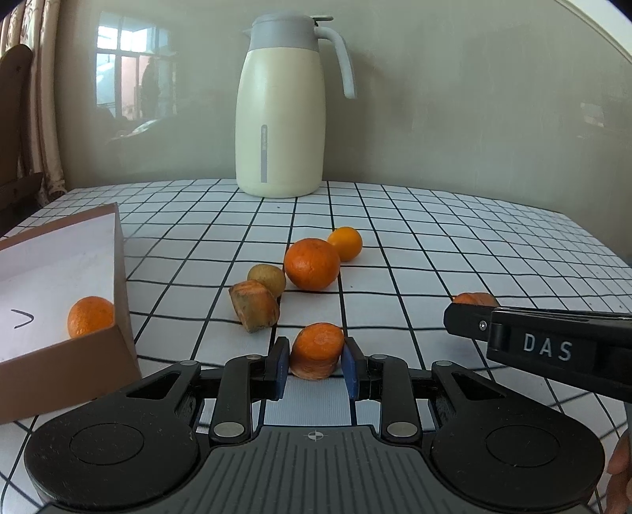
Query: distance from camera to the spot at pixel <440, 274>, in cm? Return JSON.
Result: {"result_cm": 26.2}
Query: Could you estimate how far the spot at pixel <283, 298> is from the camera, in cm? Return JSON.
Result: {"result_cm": 22.0}
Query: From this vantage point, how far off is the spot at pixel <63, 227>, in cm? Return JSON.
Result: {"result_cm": 23.0}
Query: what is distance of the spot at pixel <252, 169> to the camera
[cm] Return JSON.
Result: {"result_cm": 38.3}
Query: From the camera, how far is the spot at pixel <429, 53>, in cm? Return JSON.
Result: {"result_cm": 39.3}
